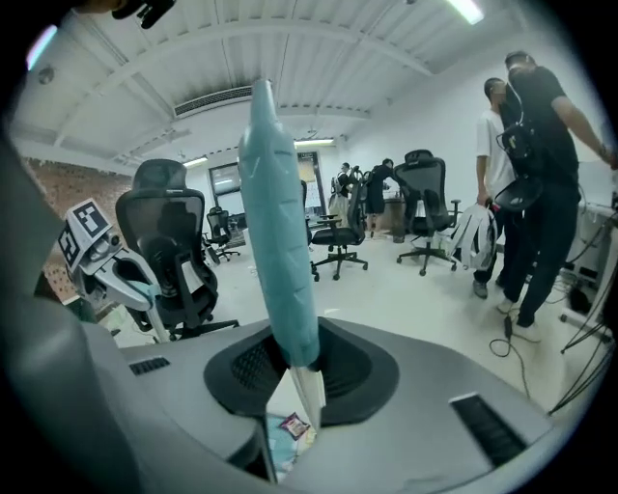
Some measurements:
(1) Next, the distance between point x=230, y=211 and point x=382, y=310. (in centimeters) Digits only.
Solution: 452
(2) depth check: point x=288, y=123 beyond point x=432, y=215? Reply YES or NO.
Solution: YES
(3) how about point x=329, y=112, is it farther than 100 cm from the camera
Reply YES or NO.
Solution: YES
